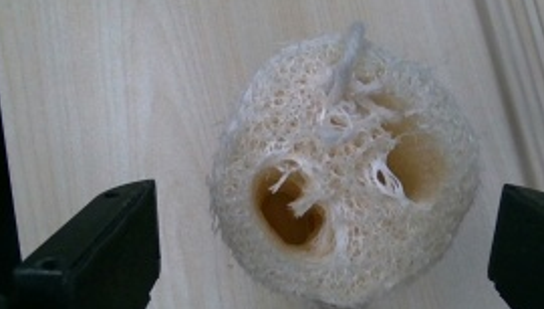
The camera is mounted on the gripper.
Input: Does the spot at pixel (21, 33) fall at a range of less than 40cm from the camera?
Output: Yes.
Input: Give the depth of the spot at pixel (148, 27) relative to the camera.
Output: It's roughly 18.6cm from the lens.
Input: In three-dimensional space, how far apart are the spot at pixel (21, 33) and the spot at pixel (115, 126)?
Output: Approximately 5.9cm.
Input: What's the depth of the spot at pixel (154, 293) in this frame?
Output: The depth is 16.9cm.
